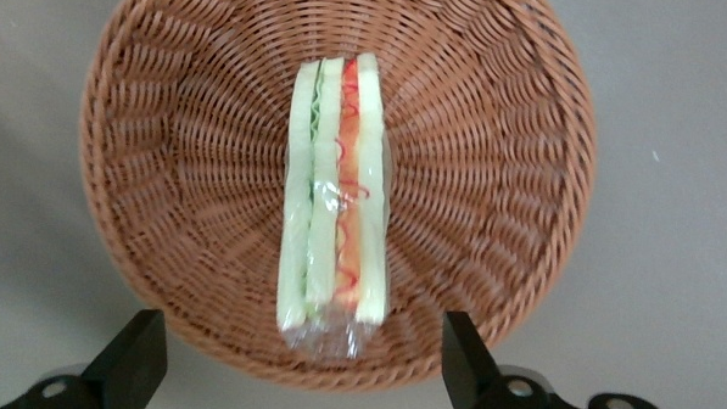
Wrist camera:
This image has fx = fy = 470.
Question: How far across, left or right, is the sandwich at (334, 197) from the jaws? No need to be exact. Reply in plain English.
Answer: 8 millimeters to the right, more or less.

Question: How far is the sandwich at (334, 197) beyond where the jaws currently end, along the gripper axis? No need to be exact. Reply in plain English.
Answer: Close to 71 millimeters.

Question: How far should the fingers shift up or down, in the wrist frame, to be in line with the sandwich at (334, 197)? No need to be exact. Reply in plain English.
Answer: Approximately 26 millimeters up.

